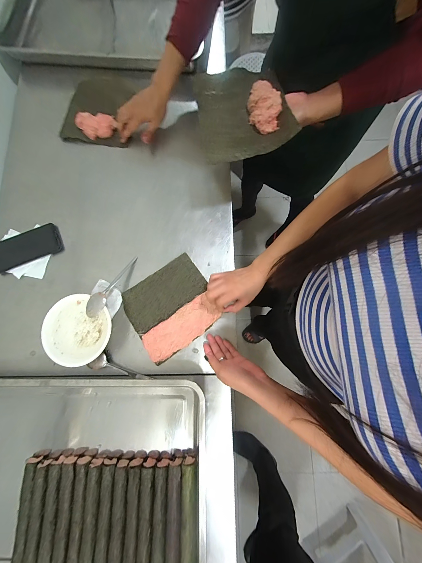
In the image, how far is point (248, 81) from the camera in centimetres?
43.1

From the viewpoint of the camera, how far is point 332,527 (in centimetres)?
107.3

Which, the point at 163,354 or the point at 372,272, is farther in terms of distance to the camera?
the point at 163,354

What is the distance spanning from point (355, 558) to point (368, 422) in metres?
1.626

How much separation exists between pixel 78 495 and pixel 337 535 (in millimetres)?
1399

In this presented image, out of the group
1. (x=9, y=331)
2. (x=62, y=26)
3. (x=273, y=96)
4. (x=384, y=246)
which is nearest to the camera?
(x=384, y=246)

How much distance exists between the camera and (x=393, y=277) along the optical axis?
147 millimetres

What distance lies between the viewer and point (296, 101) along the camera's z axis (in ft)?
1.351

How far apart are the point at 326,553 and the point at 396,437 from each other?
155.6 cm

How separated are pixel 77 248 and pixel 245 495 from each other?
4.437 ft

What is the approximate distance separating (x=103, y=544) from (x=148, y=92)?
0.942 m

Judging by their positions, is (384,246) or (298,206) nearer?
(384,246)

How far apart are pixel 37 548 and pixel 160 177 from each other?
31.39 inches

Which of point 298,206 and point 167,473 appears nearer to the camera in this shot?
point 167,473

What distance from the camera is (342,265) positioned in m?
0.180

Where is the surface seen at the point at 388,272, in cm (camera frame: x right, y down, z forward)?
(12.4, -0.6, 14.9)

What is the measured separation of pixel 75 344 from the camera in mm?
460

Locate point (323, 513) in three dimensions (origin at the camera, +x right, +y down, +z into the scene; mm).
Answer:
(581, 1198, 1100)

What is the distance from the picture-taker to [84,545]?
39.0cm

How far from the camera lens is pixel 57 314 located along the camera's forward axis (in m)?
0.459

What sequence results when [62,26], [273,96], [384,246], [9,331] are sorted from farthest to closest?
[62,26] → [9,331] → [273,96] → [384,246]

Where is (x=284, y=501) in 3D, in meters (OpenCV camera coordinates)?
(0.281, 0.841, 0.815)

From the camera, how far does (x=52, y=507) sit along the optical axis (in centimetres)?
40.2
